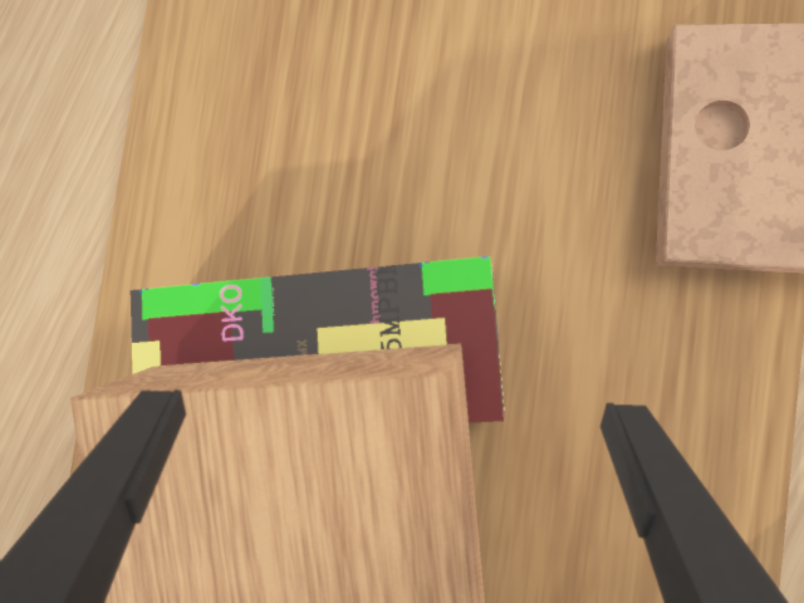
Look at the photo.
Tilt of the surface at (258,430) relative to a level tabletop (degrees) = 11 degrees
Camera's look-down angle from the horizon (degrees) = 79 degrees
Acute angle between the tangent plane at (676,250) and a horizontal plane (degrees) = 0 degrees
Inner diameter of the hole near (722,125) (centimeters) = 1.3 centimetres
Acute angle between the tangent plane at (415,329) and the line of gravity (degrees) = 90 degrees
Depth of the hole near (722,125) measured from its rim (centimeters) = 0.4 centimetres
